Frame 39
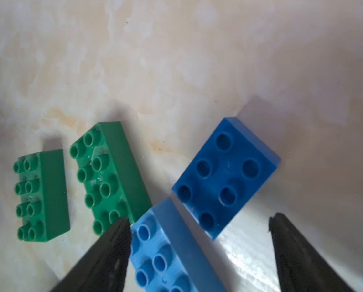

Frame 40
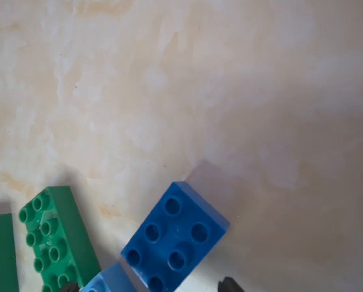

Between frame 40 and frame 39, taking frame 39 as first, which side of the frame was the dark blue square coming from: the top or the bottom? the top
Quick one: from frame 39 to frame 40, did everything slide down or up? down
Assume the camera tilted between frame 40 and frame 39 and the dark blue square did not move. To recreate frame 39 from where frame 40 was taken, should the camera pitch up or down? down
